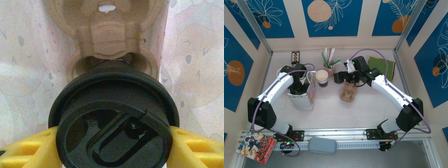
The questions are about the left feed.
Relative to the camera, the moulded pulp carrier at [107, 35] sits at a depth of 0.133 m.
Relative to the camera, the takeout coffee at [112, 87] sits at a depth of 0.075 m.
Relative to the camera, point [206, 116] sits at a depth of 0.096 m.
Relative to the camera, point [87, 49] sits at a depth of 0.144 m.
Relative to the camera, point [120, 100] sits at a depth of 0.066 m.
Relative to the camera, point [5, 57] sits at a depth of 0.083 m.
